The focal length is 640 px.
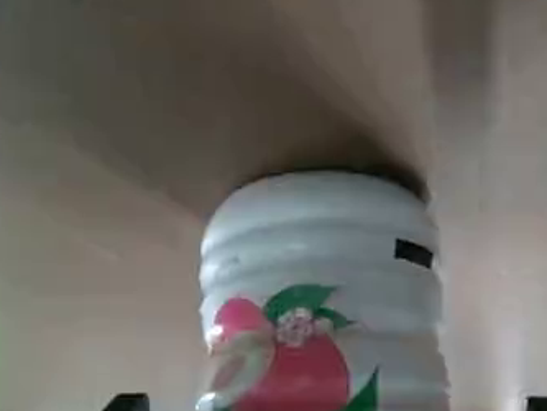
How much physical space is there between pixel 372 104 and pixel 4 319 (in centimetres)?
21.1

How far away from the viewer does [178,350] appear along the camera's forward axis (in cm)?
33.9

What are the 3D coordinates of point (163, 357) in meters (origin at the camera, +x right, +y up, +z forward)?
(-0.057, -0.081, 0.355)

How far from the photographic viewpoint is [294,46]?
11.8cm

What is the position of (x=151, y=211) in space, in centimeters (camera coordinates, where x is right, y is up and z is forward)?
(-3.3, -0.2, 18.3)

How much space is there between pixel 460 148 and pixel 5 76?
0.10 m

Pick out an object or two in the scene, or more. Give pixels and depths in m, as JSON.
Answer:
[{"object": "bottle", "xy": [322, 372], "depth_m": 0.135}]

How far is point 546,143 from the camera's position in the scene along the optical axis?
145mm

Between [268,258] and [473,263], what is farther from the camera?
[473,263]

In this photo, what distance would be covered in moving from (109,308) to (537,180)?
7.07 inches

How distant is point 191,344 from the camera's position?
0.32 meters

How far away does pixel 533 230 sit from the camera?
0.633 ft

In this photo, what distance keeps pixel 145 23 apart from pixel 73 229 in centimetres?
9.7

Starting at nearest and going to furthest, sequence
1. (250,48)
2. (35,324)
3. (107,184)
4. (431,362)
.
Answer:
(250,48) < (431,362) < (107,184) < (35,324)

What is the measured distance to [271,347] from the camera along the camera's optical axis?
0.460ft

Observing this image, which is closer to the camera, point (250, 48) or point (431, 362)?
point (250, 48)

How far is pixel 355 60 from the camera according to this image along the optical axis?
0.395ft

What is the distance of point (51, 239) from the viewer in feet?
0.67
